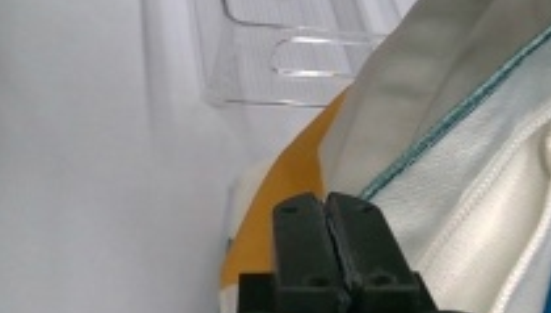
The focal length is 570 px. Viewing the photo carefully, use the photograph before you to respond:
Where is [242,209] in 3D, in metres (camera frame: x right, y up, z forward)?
(-0.020, -0.033, 0.351)

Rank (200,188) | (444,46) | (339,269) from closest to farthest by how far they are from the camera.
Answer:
1. (339,269)
2. (444,46)
3. (200,188)

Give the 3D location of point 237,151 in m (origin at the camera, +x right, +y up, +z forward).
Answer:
(-0.026, 0.003, 0.391)

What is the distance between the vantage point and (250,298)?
8.8 centimetres

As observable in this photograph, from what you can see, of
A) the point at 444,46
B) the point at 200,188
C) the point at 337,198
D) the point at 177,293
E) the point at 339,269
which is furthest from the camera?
the point at 200,188

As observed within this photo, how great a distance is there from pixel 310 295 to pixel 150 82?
347 millimetres

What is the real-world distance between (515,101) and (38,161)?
292 mm

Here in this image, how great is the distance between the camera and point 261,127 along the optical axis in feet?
1.338

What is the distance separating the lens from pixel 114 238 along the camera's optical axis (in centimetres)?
33.2

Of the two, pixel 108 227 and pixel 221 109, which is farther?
pixel 221 109

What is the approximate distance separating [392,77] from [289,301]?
115 mm

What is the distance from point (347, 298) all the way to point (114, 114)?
32.8cm

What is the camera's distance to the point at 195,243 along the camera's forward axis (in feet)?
1.130

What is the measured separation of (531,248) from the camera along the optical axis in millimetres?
130

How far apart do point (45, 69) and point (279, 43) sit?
0.516 feet

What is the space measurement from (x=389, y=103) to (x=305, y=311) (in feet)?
0.366

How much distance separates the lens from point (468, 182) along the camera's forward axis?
0.135 m

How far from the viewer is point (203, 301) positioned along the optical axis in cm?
32.5

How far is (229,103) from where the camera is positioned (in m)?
0.413

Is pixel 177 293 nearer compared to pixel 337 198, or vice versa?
pixel 337 198

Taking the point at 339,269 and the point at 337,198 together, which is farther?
the point at 337,198

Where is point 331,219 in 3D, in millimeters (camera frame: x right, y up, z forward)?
(11, -12, 108)

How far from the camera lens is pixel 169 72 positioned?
413 mm
